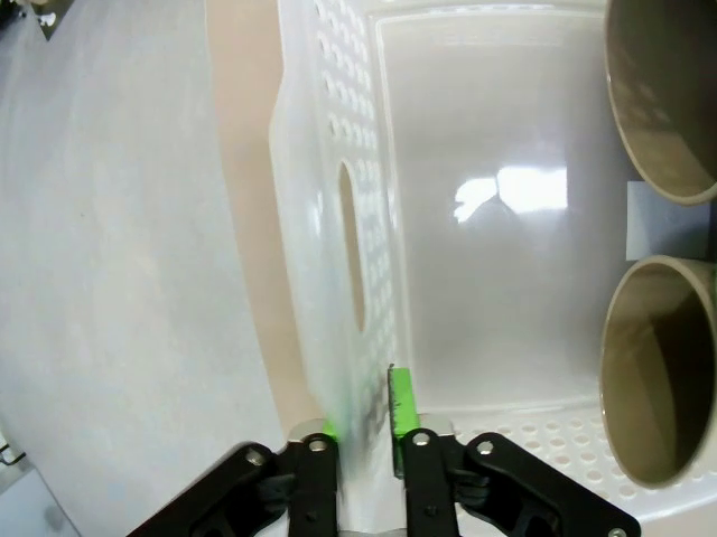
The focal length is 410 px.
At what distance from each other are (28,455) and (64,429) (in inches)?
40.41

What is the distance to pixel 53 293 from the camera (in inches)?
54.05

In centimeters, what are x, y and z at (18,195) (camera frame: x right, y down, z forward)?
(-149.0, -34.8, 130.5)

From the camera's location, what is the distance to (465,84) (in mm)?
159

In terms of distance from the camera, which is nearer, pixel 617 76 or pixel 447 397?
pixel 617 76

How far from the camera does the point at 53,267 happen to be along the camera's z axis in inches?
52.41

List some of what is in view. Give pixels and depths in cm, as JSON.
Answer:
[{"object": "basket", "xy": [336, 224], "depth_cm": 10.5}]

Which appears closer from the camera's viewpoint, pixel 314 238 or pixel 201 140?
pixel 314 238

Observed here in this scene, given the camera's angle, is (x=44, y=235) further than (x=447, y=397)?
Yes

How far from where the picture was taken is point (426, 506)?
7.7 cm

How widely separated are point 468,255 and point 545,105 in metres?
0.077

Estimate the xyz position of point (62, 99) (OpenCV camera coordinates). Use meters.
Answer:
(-1.095, -0.650, 1.113)

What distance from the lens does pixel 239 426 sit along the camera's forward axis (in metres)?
1.268

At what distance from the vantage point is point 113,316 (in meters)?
1.289

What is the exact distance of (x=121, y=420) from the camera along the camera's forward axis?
1.460 m

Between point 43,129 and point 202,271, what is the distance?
3.150 ft

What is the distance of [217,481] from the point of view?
86 mm

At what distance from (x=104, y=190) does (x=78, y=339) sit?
674 mm
